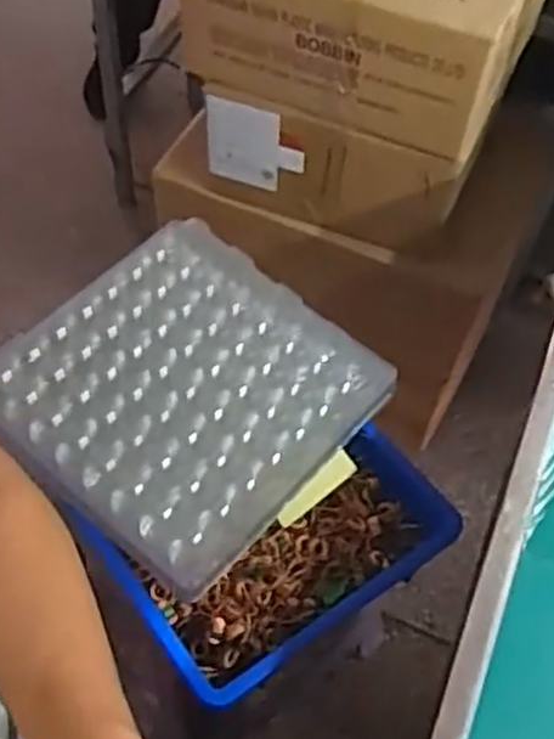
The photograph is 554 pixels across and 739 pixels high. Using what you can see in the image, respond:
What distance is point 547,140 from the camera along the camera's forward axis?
1.41m

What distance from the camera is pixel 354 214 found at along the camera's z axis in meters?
1.07

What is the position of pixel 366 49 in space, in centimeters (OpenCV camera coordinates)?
(9.4, -33.9, 89.8)

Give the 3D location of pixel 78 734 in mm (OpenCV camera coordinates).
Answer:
(-103, 190, 413)

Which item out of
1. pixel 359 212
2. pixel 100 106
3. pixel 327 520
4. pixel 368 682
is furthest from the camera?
pixel 100 106

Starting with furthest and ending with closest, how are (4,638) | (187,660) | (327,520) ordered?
(327,520) > (187,660) > (4,638)

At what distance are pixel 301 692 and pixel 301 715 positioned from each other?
30 millimetres

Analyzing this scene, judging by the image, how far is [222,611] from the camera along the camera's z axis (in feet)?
2.32

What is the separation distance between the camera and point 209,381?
2.457 ft

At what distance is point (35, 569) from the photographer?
1.427 ft

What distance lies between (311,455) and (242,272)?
0.708ft

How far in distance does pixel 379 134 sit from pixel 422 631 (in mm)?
725

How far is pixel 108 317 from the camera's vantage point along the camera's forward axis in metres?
0.78

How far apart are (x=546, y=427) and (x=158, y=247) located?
0.41 metres

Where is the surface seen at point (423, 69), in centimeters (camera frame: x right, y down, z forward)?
(15.3, -31.3, 88.7)

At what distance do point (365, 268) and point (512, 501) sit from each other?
1.907 feet

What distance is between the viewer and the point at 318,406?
74.4cm

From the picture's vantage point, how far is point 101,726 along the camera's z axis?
410 millimetres

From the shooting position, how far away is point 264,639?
69.9 centimetres

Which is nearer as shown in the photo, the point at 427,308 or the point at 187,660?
the point at 187,660

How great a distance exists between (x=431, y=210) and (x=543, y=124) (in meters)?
0.50

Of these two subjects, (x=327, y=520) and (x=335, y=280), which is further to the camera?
(x=335, y=280)
